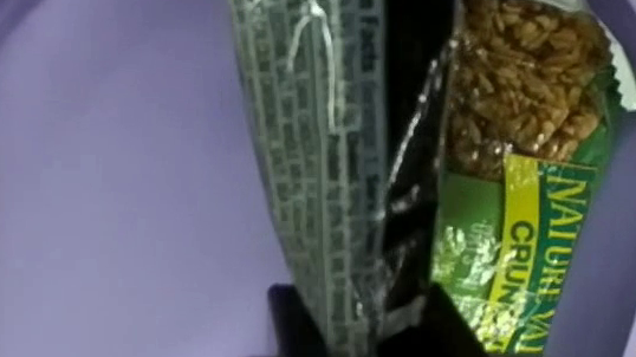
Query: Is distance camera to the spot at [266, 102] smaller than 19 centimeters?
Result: Yep
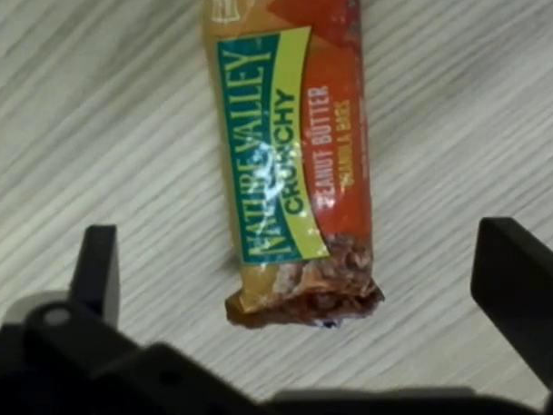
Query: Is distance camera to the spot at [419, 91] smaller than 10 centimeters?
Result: Nope
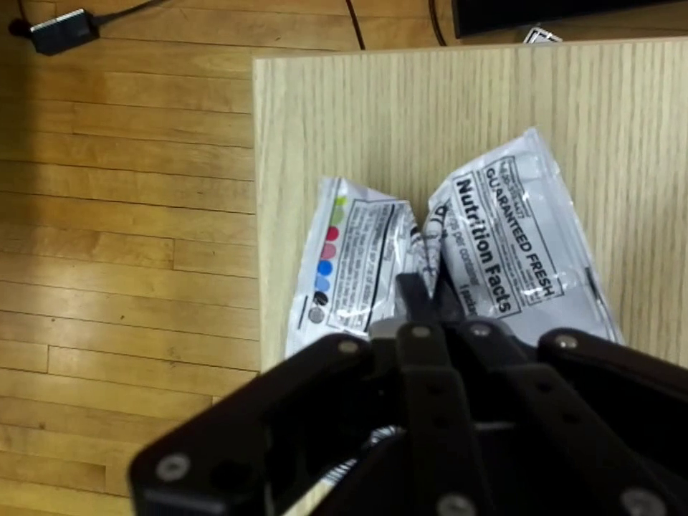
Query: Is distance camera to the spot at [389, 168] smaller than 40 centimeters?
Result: Yep
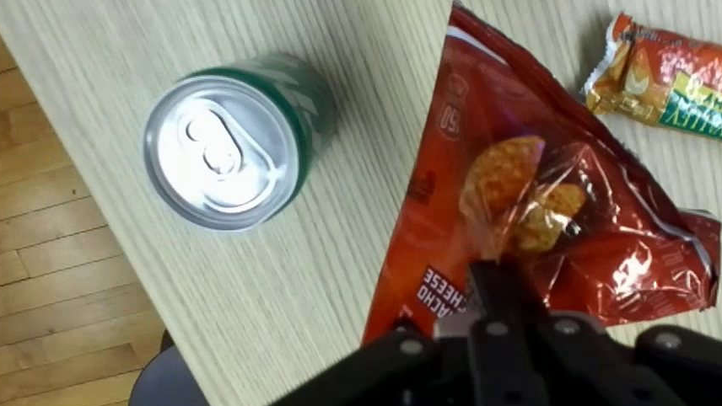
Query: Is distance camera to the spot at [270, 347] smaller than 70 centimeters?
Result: Yep
